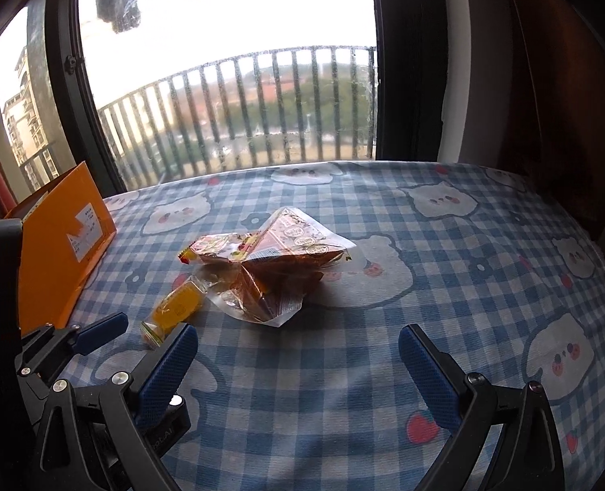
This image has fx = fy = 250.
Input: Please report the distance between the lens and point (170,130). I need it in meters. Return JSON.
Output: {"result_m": 0.504}
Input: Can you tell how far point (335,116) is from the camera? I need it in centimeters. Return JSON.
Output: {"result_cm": 49.2}
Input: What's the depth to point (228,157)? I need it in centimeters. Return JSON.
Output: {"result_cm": 56.6}
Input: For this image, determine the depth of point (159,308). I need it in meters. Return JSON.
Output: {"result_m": 0.158}
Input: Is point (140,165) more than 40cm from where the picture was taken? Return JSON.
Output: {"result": true}
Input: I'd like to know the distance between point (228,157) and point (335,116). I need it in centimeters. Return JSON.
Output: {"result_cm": 27.5}
